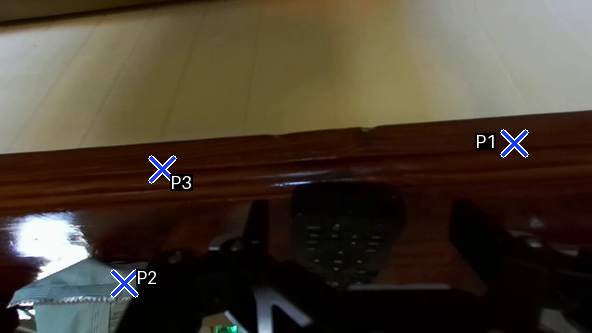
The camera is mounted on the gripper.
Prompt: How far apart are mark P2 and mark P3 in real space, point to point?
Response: Somewhere around 0.099 m.

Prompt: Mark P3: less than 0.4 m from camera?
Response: Yes.

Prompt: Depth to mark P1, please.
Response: I'd say 0.172 m.

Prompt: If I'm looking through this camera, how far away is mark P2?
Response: Its depth is about 0.233 m.

